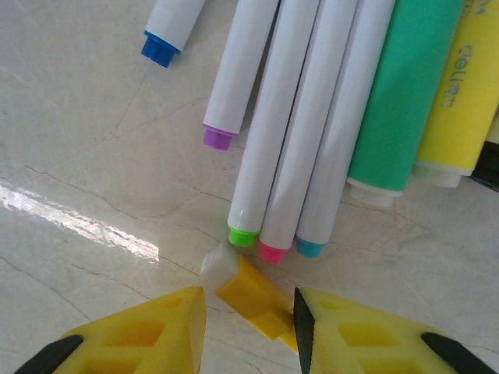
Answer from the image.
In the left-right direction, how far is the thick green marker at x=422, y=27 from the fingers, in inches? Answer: right: 1.5
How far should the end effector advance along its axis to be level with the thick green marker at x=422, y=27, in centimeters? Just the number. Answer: 1.1
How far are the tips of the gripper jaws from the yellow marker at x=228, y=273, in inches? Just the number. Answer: 0.6
